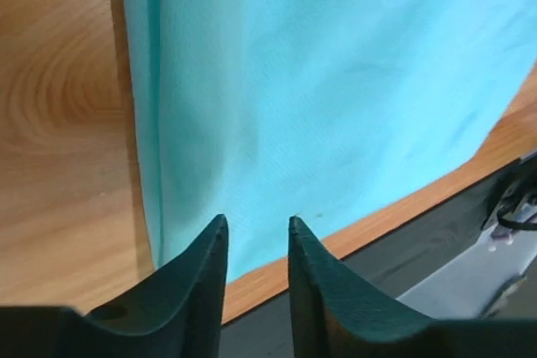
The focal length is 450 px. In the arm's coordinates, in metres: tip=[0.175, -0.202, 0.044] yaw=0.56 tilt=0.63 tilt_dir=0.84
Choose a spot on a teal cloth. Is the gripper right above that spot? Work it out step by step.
Teal cloth: pixel (335, 40)
Going straight down, the gripper lands at: (219, 186)
Error right in the image ≈ 0.050 m
Error up in the image ≈ 0.044 m
Image right, in the arm's axes = (cos(yaw), sin(yaw)) = (cos(0.56), sin(0.56)) = (0.847, 0.531)
Image up, in the arm's axes = (-sin(yaw), cos(yaw)) = (-0.531, 0.847)
Move = error right * image right + error up * image up = 0.050 * (0.847, 0.531) + 0.044 * (-0.531, 0.847) = (0.019, 0.064) m
New position = tip + move = (0.175, -0.202) + (0.019, 0.064) = (0.194, -0.138) m
Distance to move = sqrt(0.019^2 + 0.064^2) = 0.067 m
Lined up (within 0.02 m)? 0.067 >= 0.02, so no
